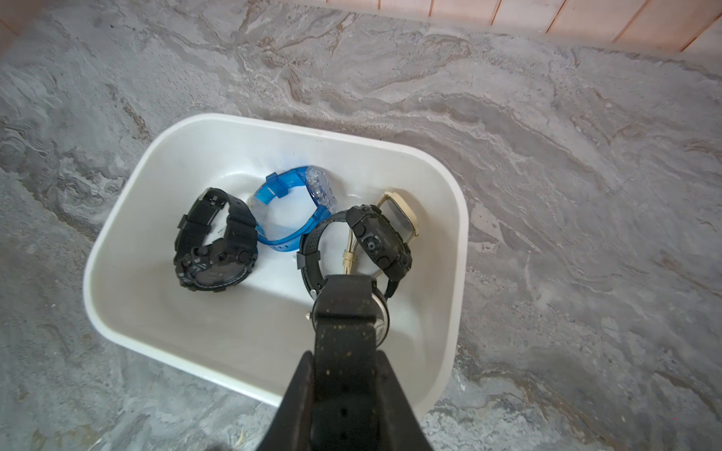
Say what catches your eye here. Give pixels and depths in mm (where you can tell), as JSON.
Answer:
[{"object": "gold watch", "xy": [402, 212], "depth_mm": 200}, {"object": "white storage box", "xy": [297, 132], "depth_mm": 195}, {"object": "chunky black watch", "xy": [214, 241]}, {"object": "blue watch", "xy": [297, 203], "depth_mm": 240}, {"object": "grey marbled worktop", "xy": [566, 195], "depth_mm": 224}]

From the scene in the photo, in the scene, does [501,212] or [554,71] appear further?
[554,71]

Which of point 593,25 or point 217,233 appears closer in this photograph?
point 217,233

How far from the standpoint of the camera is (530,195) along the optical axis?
22.7 centimetres

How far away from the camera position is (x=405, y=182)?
19.8cm

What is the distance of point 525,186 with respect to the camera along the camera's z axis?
0.756ft

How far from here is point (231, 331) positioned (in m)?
0.211

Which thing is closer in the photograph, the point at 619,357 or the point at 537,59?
the point at 619,357

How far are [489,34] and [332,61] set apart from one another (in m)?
0.184

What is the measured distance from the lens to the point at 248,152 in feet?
0.763

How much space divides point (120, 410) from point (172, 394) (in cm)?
4.6

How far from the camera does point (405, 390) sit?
14.7 centimetres

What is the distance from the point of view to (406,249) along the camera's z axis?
17.3 centimetres

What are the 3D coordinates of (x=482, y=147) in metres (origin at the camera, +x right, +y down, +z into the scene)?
(0.134, -0.068, 0.247)

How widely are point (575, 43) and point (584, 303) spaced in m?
0.262

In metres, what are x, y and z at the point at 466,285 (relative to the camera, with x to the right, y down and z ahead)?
(0.100, 0.049, 0.210)

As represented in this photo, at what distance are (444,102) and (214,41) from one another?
0.307 meters

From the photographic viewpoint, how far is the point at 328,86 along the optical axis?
0.292 m
